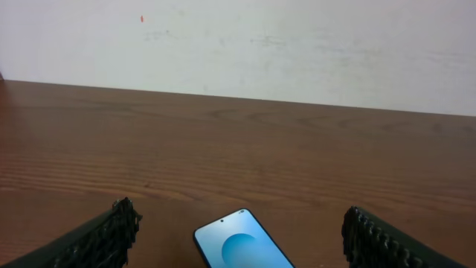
I need to know whether the phone at (235, 243) is less than 9 centimeters from the hand's fingertips. Yes or no?
No
